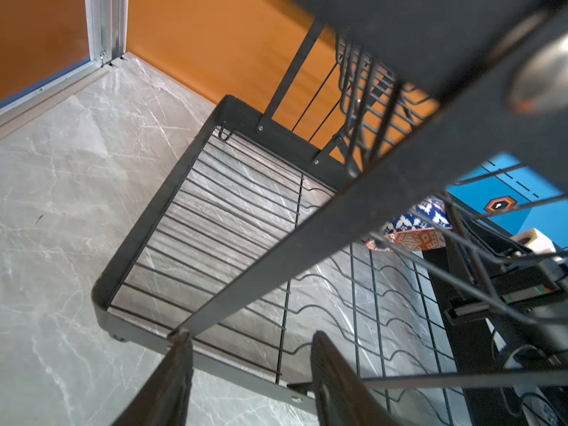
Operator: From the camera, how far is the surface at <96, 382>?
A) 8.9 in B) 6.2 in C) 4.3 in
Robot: B
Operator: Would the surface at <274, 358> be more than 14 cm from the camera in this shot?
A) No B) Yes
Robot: B
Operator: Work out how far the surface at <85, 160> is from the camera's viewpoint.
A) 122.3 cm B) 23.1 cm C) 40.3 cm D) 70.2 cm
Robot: B
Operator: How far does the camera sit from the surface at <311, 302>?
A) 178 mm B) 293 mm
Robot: B
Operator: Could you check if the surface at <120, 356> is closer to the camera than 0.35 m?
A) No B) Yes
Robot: B
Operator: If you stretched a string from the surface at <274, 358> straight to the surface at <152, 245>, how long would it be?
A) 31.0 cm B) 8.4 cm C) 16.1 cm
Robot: C
